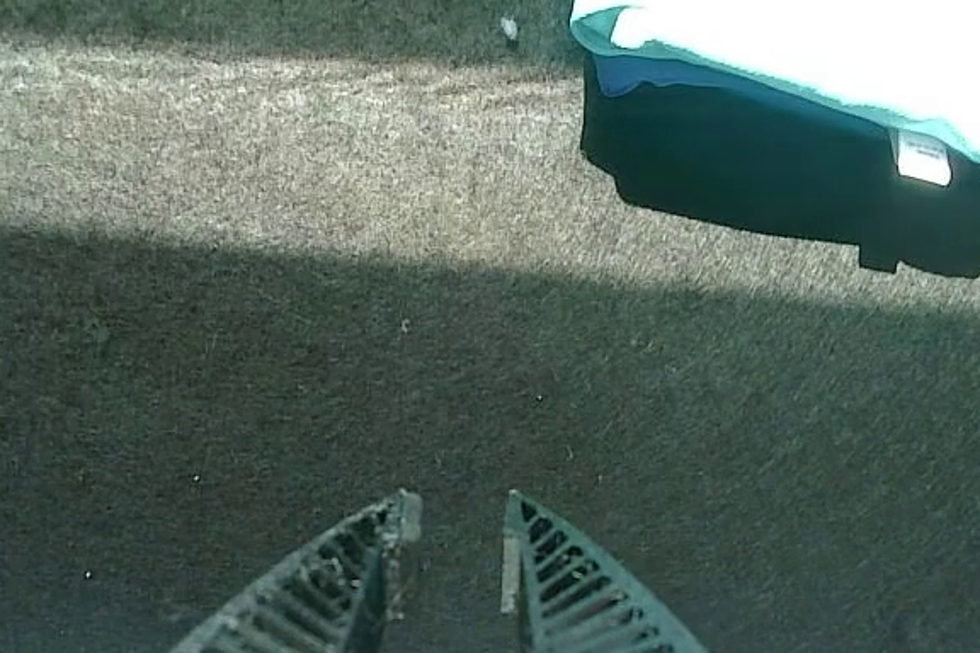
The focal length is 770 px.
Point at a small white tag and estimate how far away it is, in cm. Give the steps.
Position in the image: (923, 157)
Edge pixels: (896, 151), (947, 164)
Apparent span = sqrt((947 - 896)^2 + (164 - 151)^2) = 53 px
Actual span ≈ 1.6 cm
Distance = focal length * actual span / apparent span = 770 * 1.6 / 53 = 23.2 cm
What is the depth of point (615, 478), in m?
0.259
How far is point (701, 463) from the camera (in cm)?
26.0
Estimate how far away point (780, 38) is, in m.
0.215
